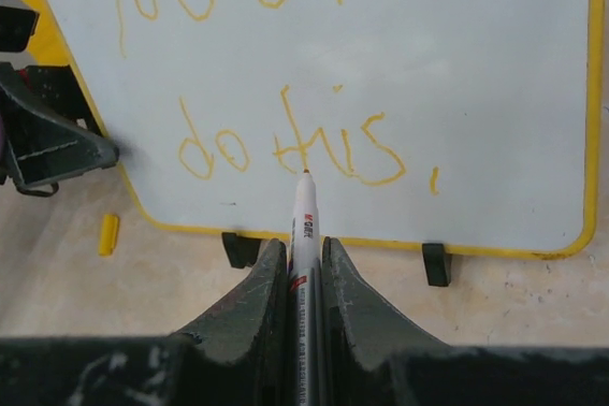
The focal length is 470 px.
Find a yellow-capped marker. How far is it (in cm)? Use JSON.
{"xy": [111, 220], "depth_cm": 45.7}
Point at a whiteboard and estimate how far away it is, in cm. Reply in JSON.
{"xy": [366, 52], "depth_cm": 24.8}
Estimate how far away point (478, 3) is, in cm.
21.3
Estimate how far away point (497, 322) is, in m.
0.289
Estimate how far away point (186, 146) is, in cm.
34.3
